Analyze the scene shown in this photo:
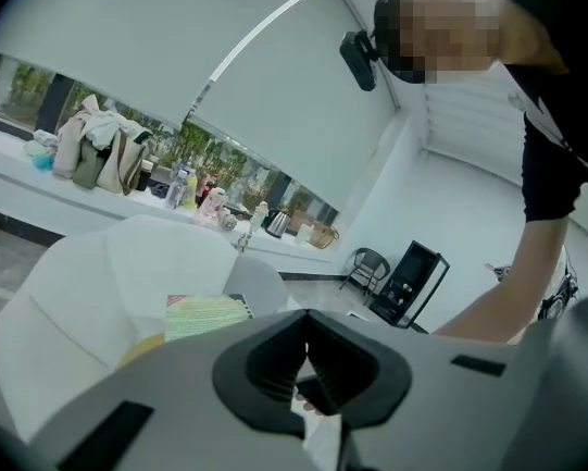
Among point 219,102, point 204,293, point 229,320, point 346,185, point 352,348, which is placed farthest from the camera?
point 346,185

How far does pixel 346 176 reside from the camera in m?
2.05

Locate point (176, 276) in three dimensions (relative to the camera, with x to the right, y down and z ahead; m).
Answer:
(-0.340, 0.120, 0.419)

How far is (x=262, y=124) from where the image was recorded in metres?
1.13

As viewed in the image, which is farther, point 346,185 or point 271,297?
point 346,185

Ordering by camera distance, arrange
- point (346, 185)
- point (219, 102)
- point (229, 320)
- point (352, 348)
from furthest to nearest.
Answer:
point (346, 185) → point (219, 102) → point (229, 320) → point (352, 348)

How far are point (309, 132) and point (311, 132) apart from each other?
29 mm

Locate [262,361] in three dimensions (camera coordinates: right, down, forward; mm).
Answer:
(-16, 59, 66)

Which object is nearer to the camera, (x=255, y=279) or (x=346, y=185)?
(x=255, y=279)

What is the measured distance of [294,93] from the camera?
1.17 meters

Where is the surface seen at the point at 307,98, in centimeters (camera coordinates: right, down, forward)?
(10.0, -129.0, 126.1)

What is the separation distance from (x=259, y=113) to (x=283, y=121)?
0.24m

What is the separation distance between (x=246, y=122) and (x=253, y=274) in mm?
1104

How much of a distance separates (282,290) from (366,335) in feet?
1.64

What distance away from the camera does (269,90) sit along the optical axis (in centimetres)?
103.2

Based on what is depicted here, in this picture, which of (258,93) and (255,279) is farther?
(258,93)

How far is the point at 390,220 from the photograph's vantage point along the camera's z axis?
2711 mm

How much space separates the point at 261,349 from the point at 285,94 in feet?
5.38

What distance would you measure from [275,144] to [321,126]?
60.6 centimetres

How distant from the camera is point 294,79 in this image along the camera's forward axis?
110.9 cm

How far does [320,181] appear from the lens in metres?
1.79

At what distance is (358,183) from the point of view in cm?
224.3

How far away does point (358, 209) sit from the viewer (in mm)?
2155
